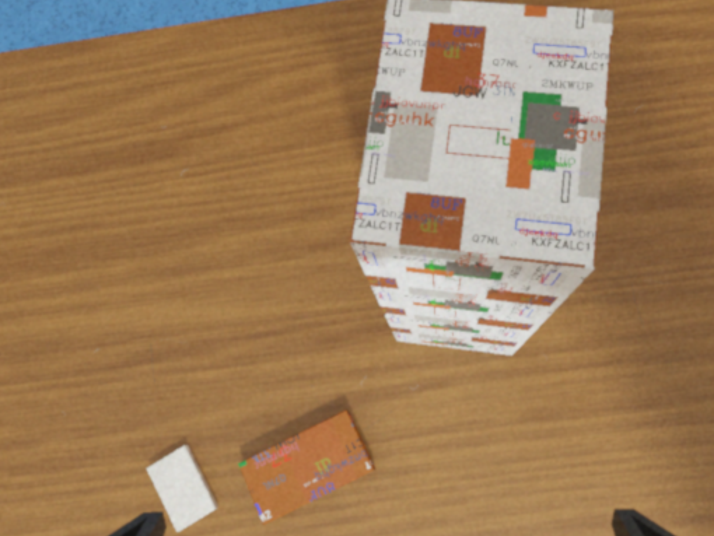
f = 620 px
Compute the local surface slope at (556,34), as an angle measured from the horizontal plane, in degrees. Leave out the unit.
0

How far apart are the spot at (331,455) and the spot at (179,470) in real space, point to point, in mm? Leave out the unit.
111

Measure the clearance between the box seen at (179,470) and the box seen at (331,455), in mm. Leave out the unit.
28

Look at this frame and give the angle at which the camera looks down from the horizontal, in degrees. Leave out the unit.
73

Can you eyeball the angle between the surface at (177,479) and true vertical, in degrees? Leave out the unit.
90

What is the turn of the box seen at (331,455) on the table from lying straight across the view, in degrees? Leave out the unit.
25

